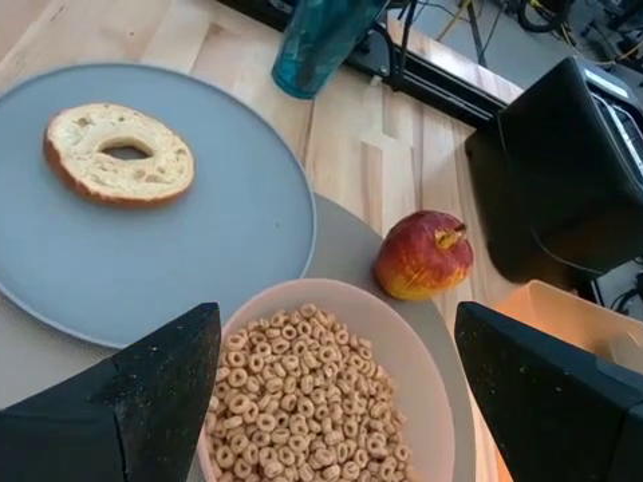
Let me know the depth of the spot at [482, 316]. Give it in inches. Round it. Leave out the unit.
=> 4
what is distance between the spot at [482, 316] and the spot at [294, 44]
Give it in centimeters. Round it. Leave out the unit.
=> 42
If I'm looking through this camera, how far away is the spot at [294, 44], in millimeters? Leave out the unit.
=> 453
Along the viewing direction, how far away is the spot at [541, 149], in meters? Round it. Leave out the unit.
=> 0.49
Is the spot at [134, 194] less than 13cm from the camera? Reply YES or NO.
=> NO
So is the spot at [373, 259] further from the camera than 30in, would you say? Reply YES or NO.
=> NO
